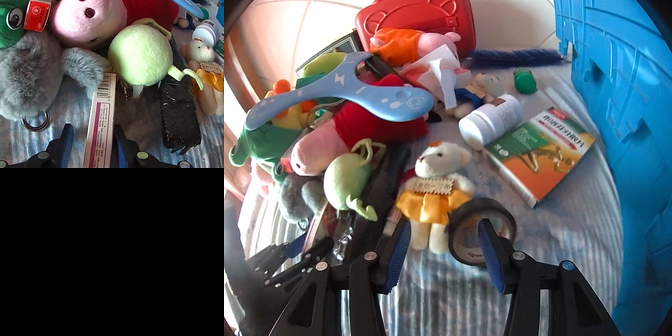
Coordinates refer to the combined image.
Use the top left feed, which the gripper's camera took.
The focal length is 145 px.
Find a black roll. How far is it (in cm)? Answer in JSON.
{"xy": [178, 116], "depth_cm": 9.7}
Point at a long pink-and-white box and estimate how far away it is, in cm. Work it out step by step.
Position in the image: (100, 132)
Endpoints: (87, 131), (112, 134)
Size in pixels = √((112 − 87)² + (134 − 131)²) = 25 px
Actual size ≈ 1.8 cm
Depth = focal length × actual size ÷ size in pixels = 145 × 1.8 ÷ 25 = 10.4 cm
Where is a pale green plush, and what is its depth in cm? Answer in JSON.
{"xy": [141, 55], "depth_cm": 10.6}
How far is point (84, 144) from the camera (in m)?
0.12
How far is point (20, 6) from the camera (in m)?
0.09
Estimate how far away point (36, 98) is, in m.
0.10
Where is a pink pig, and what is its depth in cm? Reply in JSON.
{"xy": [89, 15], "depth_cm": 9.2}
